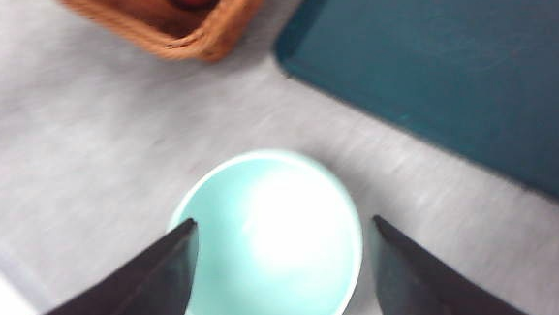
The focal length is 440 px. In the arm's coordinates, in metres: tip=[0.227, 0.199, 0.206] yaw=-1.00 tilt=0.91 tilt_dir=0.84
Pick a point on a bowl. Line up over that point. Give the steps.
Bowl: pixel (268, 254)
Spot straight below the gripper: (372, 305)
Error right in the image: about -0.068 m
Error up in the image: about 0.034 m
Image right, in the arm's axes = (cos(yaw), sin(yaw)) = (cos(-1.00), sin(-1.00)) = (0.540, -0.841)
Image up, in the arm's axes = (-sin(yaw), cos(yaw)) = (0.841, 0.540)
Move = error right * image right + error up * image up = -0.068 * (0.540, -0.841) + 0.034 * (0.841, 0.540) = (-0.008, 0.076) m
New position = tip + move = (0.227, 0.199) + (-0.008, 0.076) = (0.219, 0.275) m
Length of the move = sqrt((-0.008)^2 + 0.076^2) = 0.076 m
Lined up before the move (within 0.02 m)? 0.076 >= 0.02, so no
